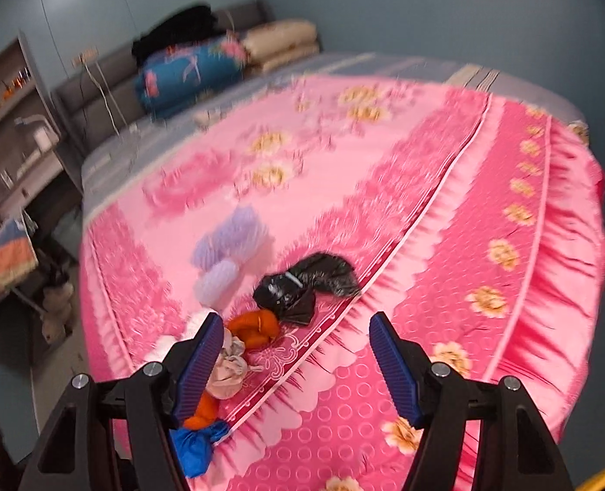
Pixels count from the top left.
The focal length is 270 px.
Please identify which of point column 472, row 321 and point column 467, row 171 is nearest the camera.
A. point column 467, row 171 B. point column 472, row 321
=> B. point column 472, row 321
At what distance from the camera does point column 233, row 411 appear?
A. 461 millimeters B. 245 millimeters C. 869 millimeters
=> B. 245 millimeters
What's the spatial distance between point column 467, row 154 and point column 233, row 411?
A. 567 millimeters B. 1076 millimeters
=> A. 567 millimeters
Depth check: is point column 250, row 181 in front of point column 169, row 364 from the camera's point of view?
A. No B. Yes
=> A. No
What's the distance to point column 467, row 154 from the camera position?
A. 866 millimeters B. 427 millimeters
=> B. 427 millimeters
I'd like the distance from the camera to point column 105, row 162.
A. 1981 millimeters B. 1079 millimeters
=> B. 1079 millimeters
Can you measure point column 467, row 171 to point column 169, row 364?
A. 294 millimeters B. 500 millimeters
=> B. 500 millimeters
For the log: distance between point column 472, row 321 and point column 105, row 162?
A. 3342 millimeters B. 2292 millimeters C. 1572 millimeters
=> C. 1572 millimeters
